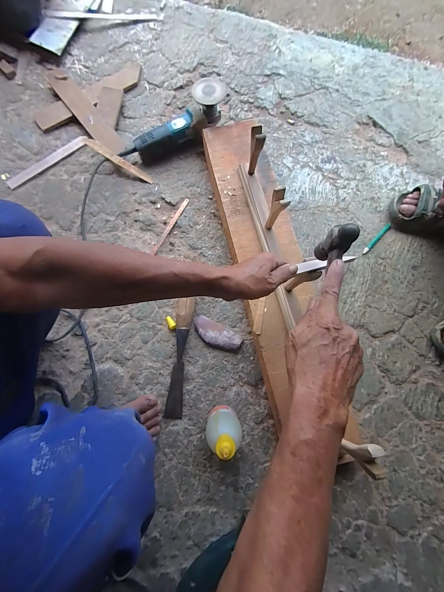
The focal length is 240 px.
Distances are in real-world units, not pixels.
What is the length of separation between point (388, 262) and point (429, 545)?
60.3 centimetres

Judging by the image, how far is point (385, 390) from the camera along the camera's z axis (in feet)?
1.804

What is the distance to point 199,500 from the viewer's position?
48.4 cm

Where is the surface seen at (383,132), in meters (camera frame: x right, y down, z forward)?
(0.498, -0.505, 0.739)

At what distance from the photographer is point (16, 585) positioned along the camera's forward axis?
12.4 centimetres

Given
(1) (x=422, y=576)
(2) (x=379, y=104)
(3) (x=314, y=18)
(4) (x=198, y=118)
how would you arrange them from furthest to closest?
1. (3) (x=314, y=18)
2. (2) (x=379, y=104)
3. (4) (x=198, y=118)
4. (1) (x=422, y=576)

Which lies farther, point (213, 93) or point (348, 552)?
point (213, 93)

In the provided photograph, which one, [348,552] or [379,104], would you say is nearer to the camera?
[348,552]

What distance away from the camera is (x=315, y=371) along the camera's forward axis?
9.81 inches

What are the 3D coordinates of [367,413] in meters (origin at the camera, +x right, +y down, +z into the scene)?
(0.326, 0.262, 0.535)

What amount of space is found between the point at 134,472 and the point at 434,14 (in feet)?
6.321

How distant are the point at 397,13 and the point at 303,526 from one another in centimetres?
179.9

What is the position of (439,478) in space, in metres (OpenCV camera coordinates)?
(0.461, 0.386, 0.508)

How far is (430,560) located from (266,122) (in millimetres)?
1111

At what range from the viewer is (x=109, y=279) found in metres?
0.282

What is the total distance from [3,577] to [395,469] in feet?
2.141

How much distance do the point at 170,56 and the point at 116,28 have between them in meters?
0.205

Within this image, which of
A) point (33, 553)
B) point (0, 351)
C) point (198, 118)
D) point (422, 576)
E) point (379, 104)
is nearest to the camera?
point (33, 553)

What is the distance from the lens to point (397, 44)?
0.986 meters

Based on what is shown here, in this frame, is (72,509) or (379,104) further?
(379,104)

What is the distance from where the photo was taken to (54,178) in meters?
0.664

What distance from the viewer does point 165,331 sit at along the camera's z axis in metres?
0.570

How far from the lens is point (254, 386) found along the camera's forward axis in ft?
1.796
